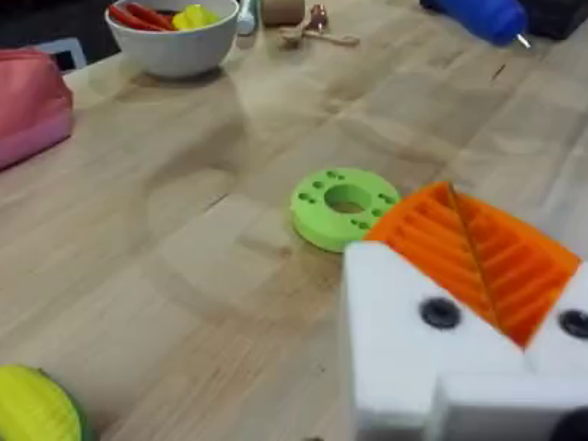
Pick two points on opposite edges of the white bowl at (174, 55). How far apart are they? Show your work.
True span ~ 13.6 cm
Edges: (112, 33), (235, 33)
Apparent span = 235 - 112 = 123 px
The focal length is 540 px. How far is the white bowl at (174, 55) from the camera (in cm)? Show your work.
Depth = focal length * true span / apparent span = 540 * 13.6 / 123 = 59.7 cm
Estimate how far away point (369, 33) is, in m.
0.77
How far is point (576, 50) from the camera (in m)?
0.72
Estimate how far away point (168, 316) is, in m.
0.36
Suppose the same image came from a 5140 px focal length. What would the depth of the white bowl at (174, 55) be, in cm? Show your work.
Depth = focal length * true span / apparent span = 5140 * 13.6 / 123 = 568.3 cm
